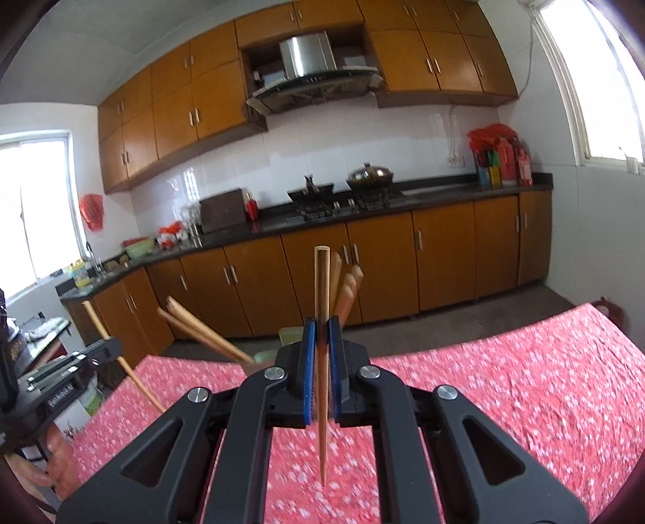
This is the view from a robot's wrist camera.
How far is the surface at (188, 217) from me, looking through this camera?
1.92 m
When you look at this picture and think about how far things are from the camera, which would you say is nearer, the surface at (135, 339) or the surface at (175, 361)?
The surface at (175, 361)
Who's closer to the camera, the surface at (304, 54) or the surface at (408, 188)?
The surface at (304, 54)
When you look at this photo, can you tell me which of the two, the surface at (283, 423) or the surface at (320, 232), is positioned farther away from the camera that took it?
The surface at (320, 232)
